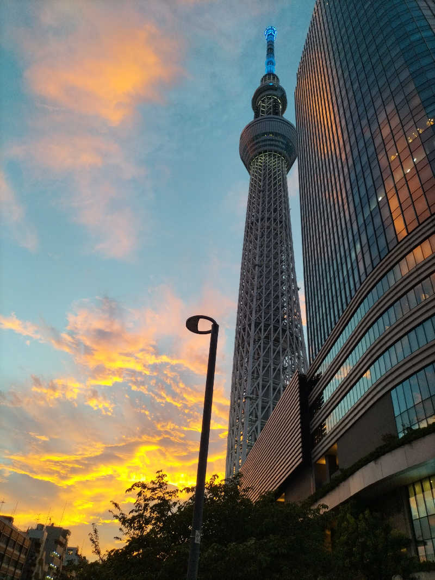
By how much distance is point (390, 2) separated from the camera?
6331 centimetres

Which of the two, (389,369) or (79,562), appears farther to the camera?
(389,369)

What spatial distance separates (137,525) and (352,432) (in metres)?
26.1

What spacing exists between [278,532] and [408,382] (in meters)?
17.7

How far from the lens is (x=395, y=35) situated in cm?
5797

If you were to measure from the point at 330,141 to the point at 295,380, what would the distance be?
118 ft

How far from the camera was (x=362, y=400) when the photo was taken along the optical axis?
42.4 m

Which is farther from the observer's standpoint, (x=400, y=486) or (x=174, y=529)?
(x=400, y=486)

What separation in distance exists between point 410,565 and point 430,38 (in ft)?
170

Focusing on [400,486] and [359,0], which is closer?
[400,486]

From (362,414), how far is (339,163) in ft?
122

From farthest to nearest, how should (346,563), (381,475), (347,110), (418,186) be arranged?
1. (347,110)
2. (418,186)
3. (381,475)
4. (346,563)

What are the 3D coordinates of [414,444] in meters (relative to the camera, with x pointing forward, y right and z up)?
(32.75, 13.17, -10.34)

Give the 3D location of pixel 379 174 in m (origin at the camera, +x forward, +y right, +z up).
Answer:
(51.47, 17.03, 12.13)

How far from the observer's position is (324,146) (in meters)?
76.5

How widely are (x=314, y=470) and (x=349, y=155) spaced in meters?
38.0

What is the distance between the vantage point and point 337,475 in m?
42.6

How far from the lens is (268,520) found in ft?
76.4

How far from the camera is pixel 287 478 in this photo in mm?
57594

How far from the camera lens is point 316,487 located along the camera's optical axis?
51250 millimetres

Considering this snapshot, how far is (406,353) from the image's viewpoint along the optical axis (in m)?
37.2

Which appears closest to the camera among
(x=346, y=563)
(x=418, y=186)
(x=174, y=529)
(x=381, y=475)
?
(x=174, y=529)

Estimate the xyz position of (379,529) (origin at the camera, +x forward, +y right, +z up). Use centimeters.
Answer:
(3123, 1033, -1528)
